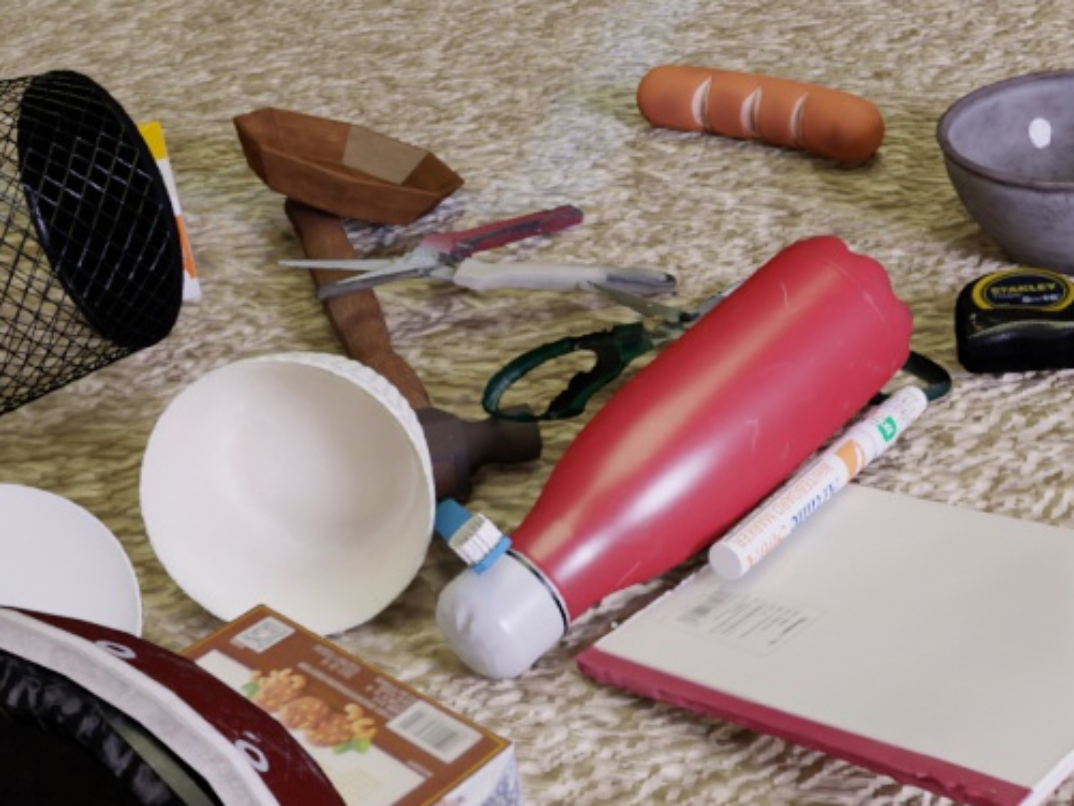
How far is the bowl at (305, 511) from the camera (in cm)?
78.9
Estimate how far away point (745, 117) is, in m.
1.13
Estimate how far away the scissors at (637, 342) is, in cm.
90.1
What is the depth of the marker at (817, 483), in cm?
80.8
